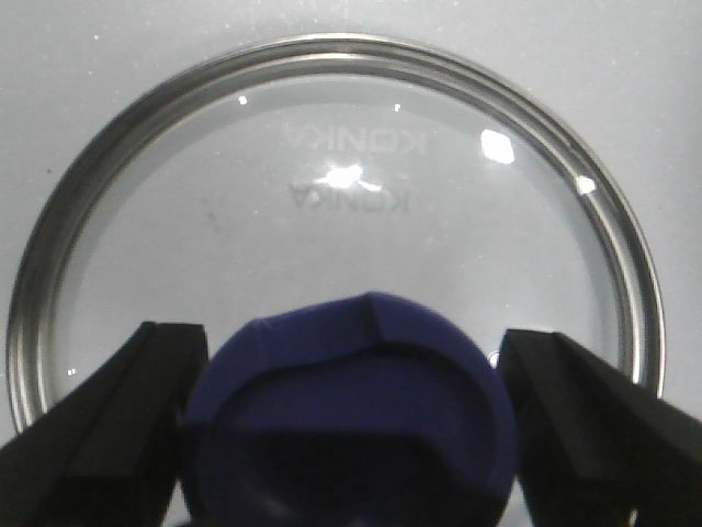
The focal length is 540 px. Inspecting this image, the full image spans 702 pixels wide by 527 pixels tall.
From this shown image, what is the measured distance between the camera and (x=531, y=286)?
15.7 centimetres

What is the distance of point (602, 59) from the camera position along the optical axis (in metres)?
0.153

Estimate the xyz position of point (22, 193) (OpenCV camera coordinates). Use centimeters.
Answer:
(-9.2, -1.3, 15.1)

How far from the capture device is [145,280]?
15.3 cm

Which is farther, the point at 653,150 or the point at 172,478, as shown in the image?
the point at 653,150

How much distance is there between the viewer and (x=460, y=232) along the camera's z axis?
0.155 meters

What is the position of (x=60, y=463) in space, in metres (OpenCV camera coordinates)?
(-0.037, 0.029, 0.069)

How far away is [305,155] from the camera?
0.498 feet

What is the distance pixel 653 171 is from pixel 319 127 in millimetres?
96

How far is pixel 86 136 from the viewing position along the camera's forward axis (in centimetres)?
15.0

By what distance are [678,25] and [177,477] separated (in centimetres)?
16.9

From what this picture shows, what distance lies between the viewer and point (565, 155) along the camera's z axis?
15.3 cm

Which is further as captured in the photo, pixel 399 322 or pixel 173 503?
pixel 173 503

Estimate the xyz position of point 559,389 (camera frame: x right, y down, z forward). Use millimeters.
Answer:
(34, 25, 90)

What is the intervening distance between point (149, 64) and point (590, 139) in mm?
125

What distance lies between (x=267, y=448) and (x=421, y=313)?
35 mm

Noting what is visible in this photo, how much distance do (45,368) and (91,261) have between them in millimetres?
33

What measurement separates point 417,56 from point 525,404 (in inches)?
3.84

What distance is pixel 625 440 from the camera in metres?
0.078

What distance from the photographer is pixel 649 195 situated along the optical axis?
0.156 m

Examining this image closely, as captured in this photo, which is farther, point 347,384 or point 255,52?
point 255,52
